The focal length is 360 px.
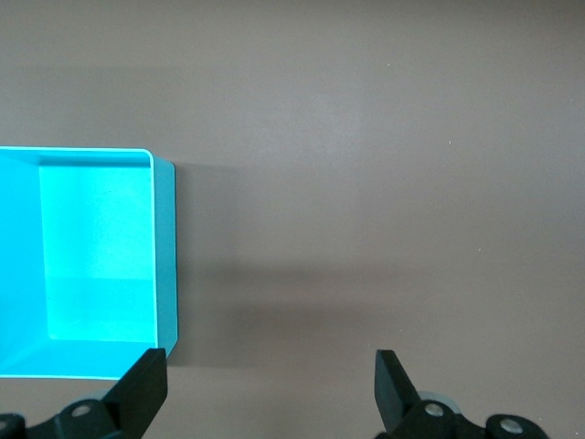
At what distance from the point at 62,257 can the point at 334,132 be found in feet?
1.609

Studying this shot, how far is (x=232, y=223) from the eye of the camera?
1.869ft

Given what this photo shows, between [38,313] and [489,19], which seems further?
[38,313]

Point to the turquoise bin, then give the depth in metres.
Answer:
[163,257], 0.508 metres

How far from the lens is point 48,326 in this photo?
0.598 meters

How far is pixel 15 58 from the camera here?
1.808ft

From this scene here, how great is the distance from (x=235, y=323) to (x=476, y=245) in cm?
41.1

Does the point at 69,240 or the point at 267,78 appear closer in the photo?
the point at 267,78

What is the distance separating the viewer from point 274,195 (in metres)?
0.563

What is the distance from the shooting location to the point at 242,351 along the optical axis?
0.593m

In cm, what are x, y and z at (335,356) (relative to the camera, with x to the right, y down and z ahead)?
(6.8, 22.1, 59.0)

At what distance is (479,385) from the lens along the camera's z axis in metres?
0.588

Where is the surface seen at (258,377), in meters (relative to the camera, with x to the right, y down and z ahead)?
(-0.063, 0.260, 0.598)

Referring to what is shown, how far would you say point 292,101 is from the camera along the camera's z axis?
54.6 cm

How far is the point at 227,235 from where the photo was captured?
1.877ft

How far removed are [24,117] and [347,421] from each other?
72.9cm

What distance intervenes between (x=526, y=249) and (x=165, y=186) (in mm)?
568
